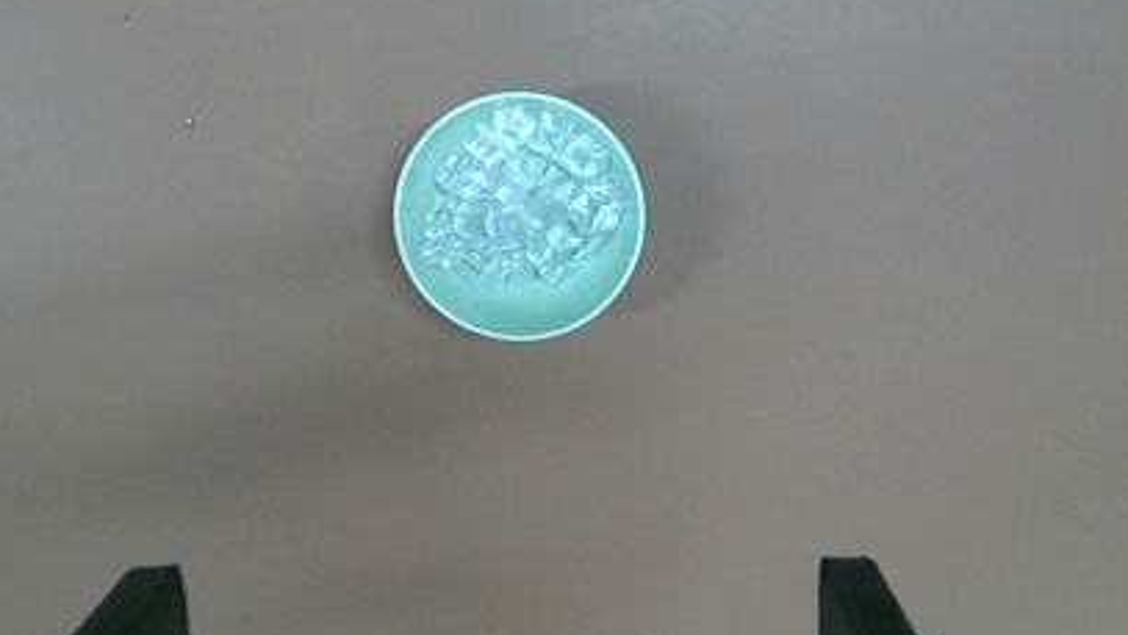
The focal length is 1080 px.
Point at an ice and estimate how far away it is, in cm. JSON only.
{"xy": [522, 201], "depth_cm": 59.1}
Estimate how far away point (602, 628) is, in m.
0.657
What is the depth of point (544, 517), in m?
0.648
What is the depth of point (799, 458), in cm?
64.0
